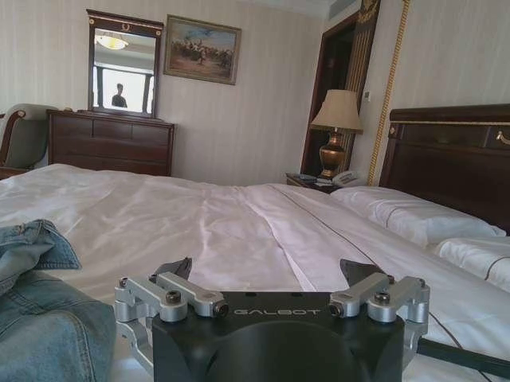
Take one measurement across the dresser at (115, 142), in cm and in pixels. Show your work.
True size ≈ 115.8 cm
Edge pixels: (49, 136), (172, 148)
Size in the image = √((172 − 49)² + (148 − 136)²) = 124 px
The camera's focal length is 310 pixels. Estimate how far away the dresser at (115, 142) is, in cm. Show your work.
Depth = focal length × true size / size in the image = 310 × 115.8 / 124 = 289.5 cm
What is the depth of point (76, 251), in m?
0.73
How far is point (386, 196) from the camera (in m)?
1.72
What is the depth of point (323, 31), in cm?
372.9
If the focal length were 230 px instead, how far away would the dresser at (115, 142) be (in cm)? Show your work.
Depth = focal length × true size / size in the image = 230 × 115.8 / 124 = 214.8 cm
